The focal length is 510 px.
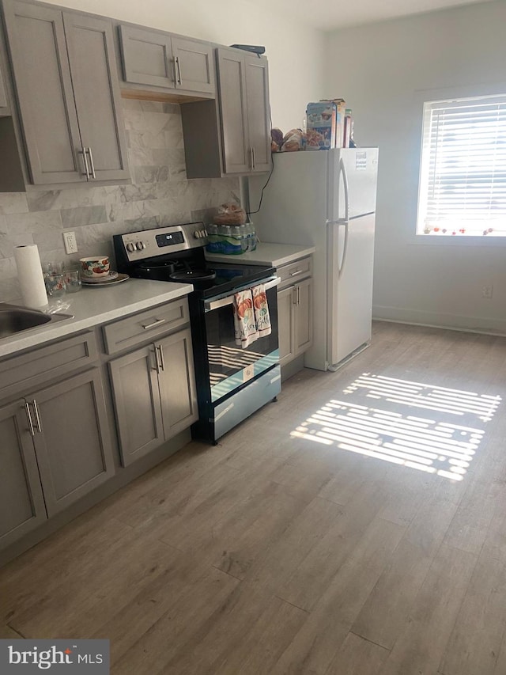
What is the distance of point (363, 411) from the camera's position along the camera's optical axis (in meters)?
3.17

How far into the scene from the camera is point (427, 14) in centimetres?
411

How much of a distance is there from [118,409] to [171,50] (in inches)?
74.1

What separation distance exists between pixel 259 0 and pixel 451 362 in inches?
117

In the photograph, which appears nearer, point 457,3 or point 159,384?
point 159,384

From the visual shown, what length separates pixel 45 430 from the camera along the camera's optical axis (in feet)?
6.60

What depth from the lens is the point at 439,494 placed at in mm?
2373

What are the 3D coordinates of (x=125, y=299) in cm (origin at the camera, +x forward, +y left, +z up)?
(237, 59, 18)

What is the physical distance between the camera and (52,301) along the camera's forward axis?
2.39 meters

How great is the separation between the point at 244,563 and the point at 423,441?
4.29 ft

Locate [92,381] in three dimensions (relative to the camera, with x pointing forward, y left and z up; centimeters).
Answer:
(217, 68, -19)

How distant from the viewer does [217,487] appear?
2.50 m

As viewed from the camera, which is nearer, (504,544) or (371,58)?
(504,544)

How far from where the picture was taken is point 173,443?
281cm

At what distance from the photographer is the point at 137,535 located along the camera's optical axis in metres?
2.19

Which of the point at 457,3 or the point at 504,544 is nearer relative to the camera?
the point at 504,544

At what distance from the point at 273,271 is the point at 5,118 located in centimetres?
159

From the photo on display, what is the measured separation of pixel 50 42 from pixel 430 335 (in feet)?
11.8

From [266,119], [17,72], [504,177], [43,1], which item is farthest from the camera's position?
[504,177]

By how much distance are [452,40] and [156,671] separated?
4611mm

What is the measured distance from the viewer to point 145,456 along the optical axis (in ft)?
8.65

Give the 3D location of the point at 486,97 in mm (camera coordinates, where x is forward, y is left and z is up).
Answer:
(4066, -1857, 1905)

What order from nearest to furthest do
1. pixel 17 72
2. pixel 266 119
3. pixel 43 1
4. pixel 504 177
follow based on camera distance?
pixel 17 72 < pixel 43 1 < pixel 266 119 < pixel 504 177
